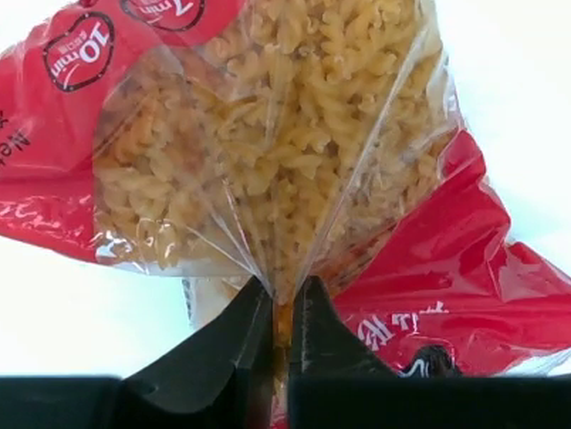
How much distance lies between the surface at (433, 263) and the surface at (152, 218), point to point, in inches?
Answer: That's roughly 5.1 in.
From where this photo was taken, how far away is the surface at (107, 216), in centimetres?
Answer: Estimated at 19.3 cm.
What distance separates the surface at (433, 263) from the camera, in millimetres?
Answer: About 250 mm.
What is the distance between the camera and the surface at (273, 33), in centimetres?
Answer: Close to 17.6 cm.
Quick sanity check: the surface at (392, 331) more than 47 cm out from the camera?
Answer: no
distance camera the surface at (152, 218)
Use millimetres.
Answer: 186 mm or so.
